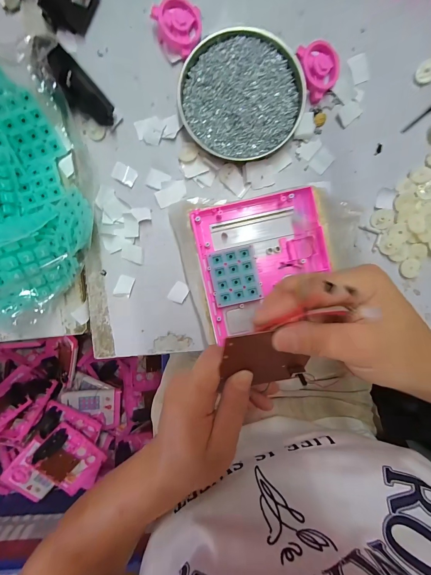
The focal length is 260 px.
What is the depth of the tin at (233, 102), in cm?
29.5
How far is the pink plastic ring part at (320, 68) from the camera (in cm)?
29.4
